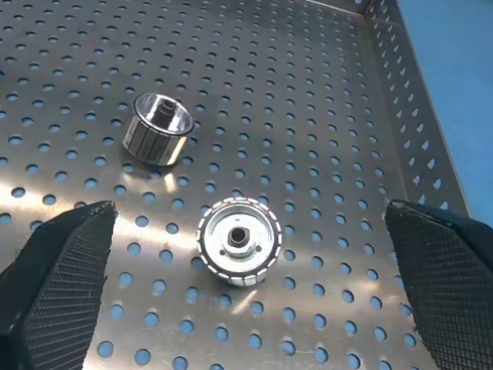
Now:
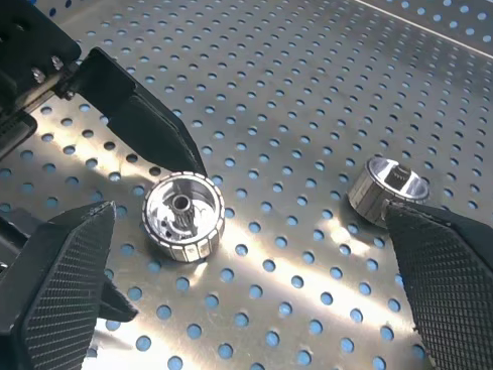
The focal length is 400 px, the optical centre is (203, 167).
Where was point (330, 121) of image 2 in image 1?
[101, 71]
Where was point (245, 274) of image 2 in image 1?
[7, 242]
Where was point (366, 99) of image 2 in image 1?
[140, 43]
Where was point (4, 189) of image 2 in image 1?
out of view
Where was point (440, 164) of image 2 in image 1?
[214, 90]
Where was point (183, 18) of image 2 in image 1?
out of view
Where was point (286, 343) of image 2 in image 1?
hidden
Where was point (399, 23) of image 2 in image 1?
out of view
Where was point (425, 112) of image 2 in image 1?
[199, 45]
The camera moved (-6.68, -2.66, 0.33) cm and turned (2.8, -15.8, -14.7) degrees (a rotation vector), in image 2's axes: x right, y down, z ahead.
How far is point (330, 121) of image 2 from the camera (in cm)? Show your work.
Same point in image 1: (101, 71)
Lens distortion: small
Corrected for the turn = (101, 71) rotated by (-2.8, 15.8, 14.7) degrees = (237, 85)
Parallax in x = 237 − 330 = -93 px
Pixels from centre = 237 − 203 = 34 px
Depth = (focal length × move right − pixels from centre × move ahead) ÷ parallax = (400 × (-6.68) − 34 × 0.33) ÷ (-93) = (-2672 − 11.22) ÷ (-93) = -2683.22 ÷ (-93) = 28.9 cm
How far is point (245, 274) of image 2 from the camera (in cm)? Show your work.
Same point in image 1: (7, 242)
Lens distortion: small
Corrected for the turn = (7, 242) rotated by (-2.8, 15.8, 14.7) degrees = (115, 220)
Parallax in x = 115 − 245 = -130 px
Pixels from centre = 115 − 203 = -88 px
Depth = (focal length × move right − pixels from centre × move ahead) ÷ parallax = (400 × (-6.68) − (-88) × 0.33) ÷ (-130) = (-2672 − (-29.04)) ÷ (-130) = -2642.96 ÷ (-130) = 20.3 cm
